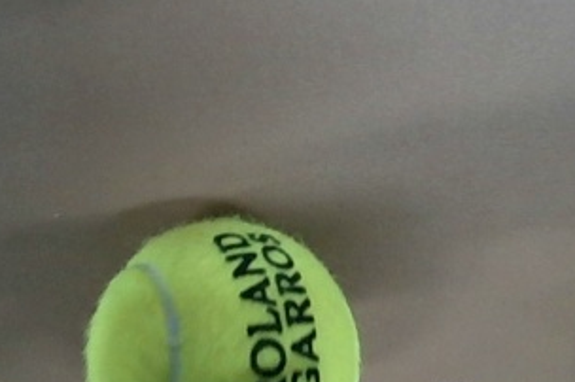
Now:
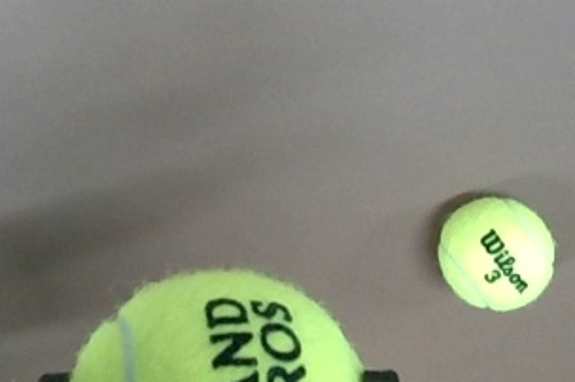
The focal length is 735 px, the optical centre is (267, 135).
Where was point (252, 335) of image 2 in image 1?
moved
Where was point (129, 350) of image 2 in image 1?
moved
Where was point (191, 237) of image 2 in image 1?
[117, 269]
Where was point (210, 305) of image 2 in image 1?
moved
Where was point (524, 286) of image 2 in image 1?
out of view
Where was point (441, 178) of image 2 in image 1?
out of view
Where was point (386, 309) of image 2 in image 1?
out of view
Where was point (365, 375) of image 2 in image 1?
on the gripper
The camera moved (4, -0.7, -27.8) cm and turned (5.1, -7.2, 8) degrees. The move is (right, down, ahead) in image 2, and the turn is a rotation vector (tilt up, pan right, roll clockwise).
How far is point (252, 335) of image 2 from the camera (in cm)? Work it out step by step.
In image 1: it moved, so can't triangulate
Estimated depth ≈ 12.7 cm
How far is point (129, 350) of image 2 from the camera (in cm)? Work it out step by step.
In image 1: it moved, so can't triangulate
Estimated depth ≈ 12.6 cm
